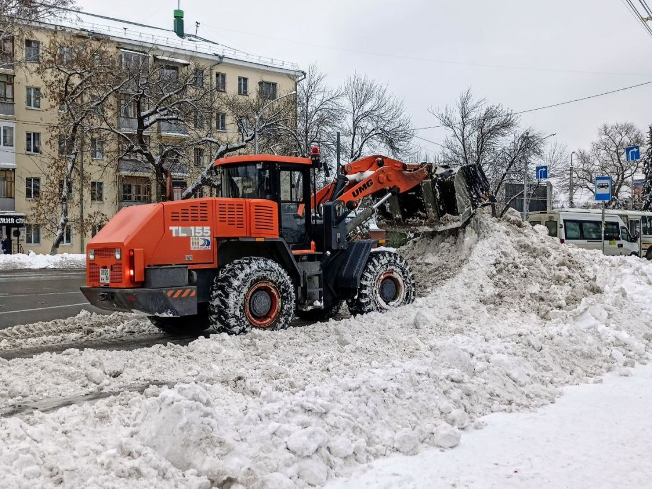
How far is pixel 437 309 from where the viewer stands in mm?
9016

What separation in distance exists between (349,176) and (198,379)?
5.65 metres

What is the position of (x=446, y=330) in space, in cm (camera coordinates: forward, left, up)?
(798, -154, -111)

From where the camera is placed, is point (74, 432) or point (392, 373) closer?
point (74, 432)

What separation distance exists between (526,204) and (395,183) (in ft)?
88.1

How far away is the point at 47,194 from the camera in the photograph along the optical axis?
33688mm

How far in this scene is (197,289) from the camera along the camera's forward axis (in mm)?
7805

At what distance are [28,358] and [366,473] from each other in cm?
430

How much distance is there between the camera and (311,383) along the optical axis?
532 centimetres

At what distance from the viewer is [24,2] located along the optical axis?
77.8ft

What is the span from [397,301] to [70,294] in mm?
8942

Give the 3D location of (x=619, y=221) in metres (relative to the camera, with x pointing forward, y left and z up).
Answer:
(26.80, -12.66, 0.97)

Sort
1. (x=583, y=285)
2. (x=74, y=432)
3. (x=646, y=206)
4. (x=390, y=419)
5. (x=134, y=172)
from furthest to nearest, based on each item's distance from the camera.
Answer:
1. (x=646, y=206)
2. (x=134, y=172)
3. (x=583, y=285)
4. (x=390, y=419)
5. (x=74, y=432)

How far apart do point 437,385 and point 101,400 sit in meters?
2.75

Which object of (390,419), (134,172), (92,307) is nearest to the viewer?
(390,419)

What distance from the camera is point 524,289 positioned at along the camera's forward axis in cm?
979

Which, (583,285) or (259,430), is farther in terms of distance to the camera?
(583,285)

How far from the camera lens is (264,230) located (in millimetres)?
8367

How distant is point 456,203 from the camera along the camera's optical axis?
1099cm

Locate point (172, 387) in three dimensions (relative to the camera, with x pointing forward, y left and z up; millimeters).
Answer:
(5402, 1339, -1249)

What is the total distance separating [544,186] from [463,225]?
32.3 metres

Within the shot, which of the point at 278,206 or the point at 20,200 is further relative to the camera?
the point at 20,200

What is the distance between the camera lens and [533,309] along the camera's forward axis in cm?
930
